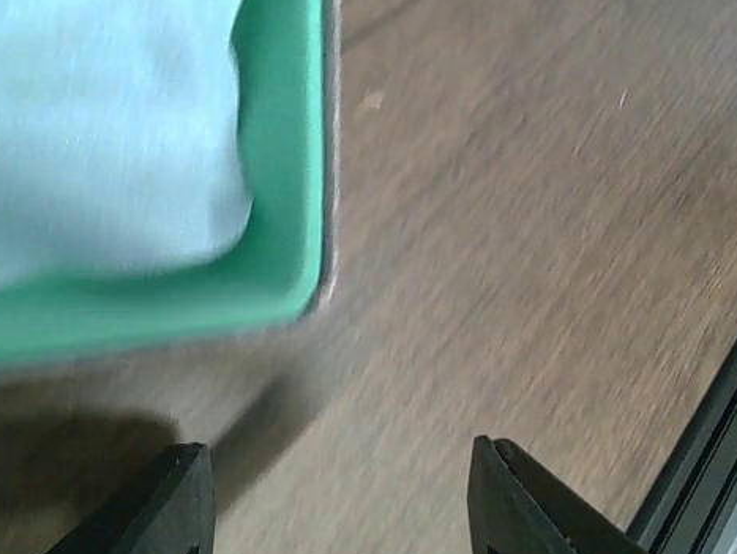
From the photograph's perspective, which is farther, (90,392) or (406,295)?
(406,295)

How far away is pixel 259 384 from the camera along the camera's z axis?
104 mm

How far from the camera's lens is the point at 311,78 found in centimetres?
8.2

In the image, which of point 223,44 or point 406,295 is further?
point 406,295

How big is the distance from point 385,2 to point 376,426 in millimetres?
80

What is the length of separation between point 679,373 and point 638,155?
8.1 cm

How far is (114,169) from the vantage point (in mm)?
79

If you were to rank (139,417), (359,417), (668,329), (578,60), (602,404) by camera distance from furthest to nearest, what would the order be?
(668,329), (602,404), (578,60), (359,417), (139,417)

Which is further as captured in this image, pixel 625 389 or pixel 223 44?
pixel 625 389

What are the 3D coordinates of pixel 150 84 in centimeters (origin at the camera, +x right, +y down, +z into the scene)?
(-2.8, -2.5, 7.7)

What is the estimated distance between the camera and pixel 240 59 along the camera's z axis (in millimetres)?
84

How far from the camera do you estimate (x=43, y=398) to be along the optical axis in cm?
8.1

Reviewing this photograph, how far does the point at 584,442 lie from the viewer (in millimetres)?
177

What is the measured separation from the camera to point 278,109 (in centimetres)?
8.4

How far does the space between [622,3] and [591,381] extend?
0.326 ft

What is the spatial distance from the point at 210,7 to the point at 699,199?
178mm

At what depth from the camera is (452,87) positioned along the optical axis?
12.2 centimetres

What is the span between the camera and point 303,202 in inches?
3.35

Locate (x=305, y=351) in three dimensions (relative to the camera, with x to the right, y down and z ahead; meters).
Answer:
(-0.011, 0.013, 0.109)

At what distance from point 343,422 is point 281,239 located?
1.78 inches

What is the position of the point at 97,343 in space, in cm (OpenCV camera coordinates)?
(-3.1, 0.8, 7.0)

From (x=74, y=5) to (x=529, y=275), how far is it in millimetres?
113

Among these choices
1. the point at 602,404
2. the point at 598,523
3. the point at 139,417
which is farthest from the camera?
the point at 602,404
